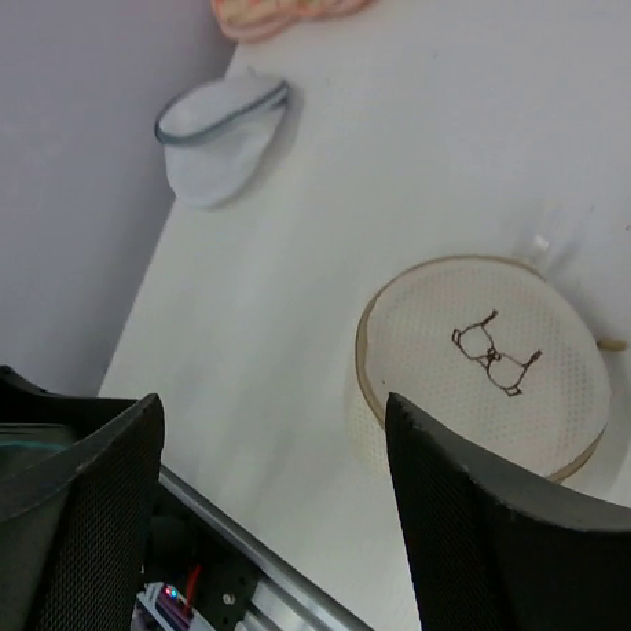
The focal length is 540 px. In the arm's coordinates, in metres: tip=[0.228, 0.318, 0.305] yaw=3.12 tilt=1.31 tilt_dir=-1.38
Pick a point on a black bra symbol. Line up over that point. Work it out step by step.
Black bra symbol: pixel (492, 355)
Going straight down, the gripper lands at: (545, 482)
Error right in the picture ≈ -0.006 m
Error up in the picture ≈ 0.078 m
Picture right, in the arm's axes = (cos(yaw), sin(yaw)) = (cos(3.12), sin(3.12)) = (-1.000, 0.022)
Picture up, in the arm's axes = (-sin(yaw), cos(yaw)) = (-0.022, -1.000)
Move = error right * picture right + error up * picture up = -0.006 * (-1.000, 0.022) + 0.078 * (-0.022, -1.000) = (0.004, -0.078) m
Target = tip + move = (0.228, 0.318) + (0.004, -0.078) = (0.232, 0.240) m
Length of the move = sqrt(0.004^2 + (-0.078)^2) = 0.078 m
Lined up already (within 0.02 m)? 0.078 >= 0.02, so no
